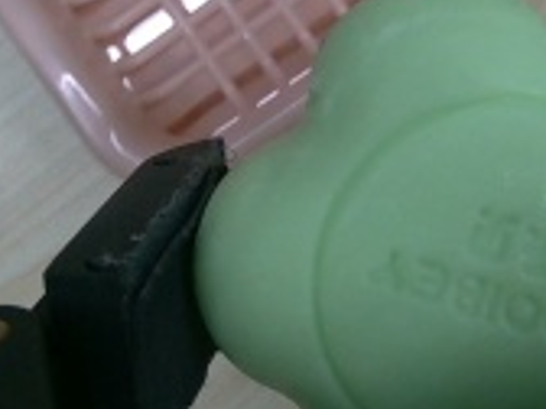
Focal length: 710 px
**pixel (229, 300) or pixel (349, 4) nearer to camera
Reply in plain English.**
Looks like pixel (229, 300).

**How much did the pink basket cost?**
Can't tell from the photo.

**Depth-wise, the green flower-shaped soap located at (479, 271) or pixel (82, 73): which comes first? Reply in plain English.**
The green flower-shaped soap located at (479, 271) is nearer.

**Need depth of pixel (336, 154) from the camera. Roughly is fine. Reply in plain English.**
I'd estimate 7 centimetres.

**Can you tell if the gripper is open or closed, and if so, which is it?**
Can't tell; only one finger is clearly visible.

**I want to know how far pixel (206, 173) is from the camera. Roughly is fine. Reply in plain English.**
About 9 centimetres from the camera.

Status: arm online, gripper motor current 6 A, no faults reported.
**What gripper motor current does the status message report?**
The status message reports a gripper motor current of 6 A.

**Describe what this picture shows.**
A black gripper finger is next to a rounded, lobed green object with raised or pressed lettering, with a pink slotted plastic basket behind it on a light surface.

